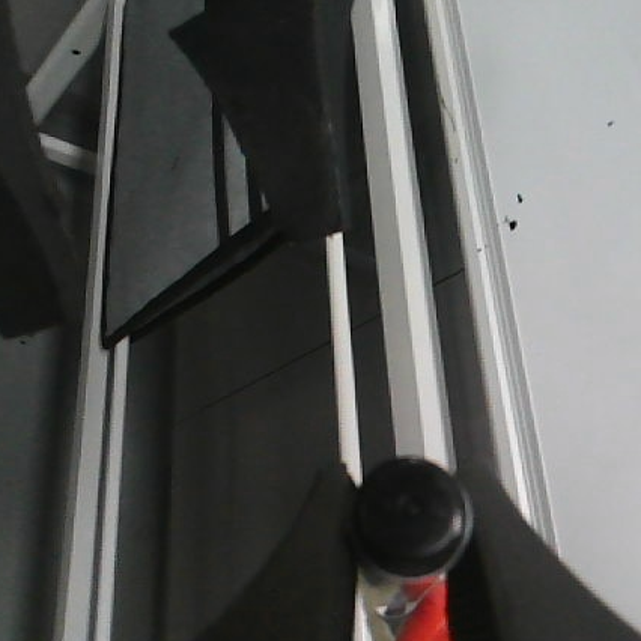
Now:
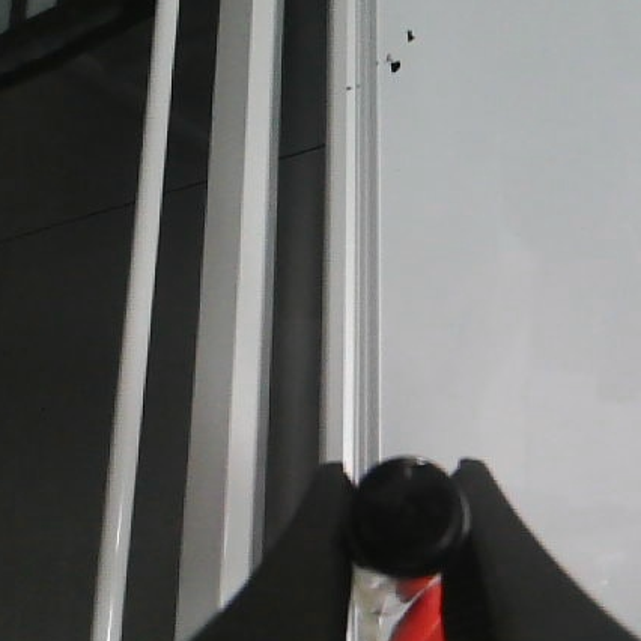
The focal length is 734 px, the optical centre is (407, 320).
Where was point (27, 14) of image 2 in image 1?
[231, 232]
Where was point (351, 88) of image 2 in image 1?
[481, 249]
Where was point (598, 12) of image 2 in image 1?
out of view
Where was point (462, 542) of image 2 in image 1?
on the gripper
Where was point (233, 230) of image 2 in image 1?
[411, 379]
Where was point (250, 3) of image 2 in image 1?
[393, 196]
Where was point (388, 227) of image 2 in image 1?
[531, 357]
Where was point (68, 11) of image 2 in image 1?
[259, 223]
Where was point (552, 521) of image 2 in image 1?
out of view
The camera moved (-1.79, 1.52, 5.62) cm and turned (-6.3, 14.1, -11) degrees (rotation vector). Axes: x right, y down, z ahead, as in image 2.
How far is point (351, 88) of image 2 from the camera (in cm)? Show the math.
In image 1: (481, 249)
Lens distortion: small
With the camera's turn undone = (481, 249) rotated by (6.3, -14.1, 11) degrees = (320, 164)
Shift in y = 164 − 88 = 76 px
Pixels from centre = 164 − 320 = -156 px
Depth = (focal length × move down − pixels from centre × move ahead) ÷ shift = (734 × 1.52 − (-156) × 5.62) ÷ 76 = (1115.68 − (-876.72)) ÷ 76 = 1992.4 ÷ 76 = 26.2 cm
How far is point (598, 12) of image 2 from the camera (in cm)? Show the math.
In image 1: out of view, so can't triangulate
Depth ≈ 22.7 cm
